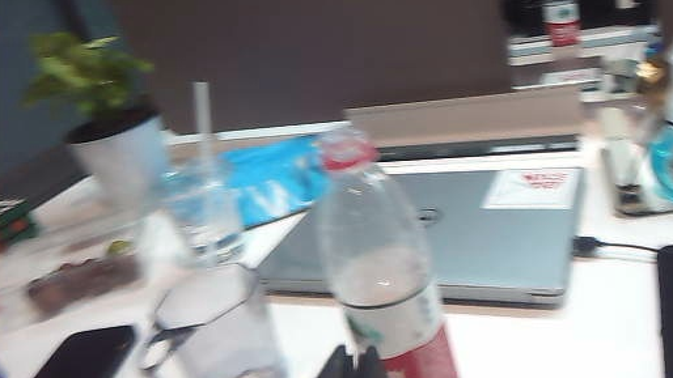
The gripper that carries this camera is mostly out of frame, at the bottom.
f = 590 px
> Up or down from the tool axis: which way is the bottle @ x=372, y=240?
down
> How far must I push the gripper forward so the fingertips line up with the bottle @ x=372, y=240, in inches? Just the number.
8.4
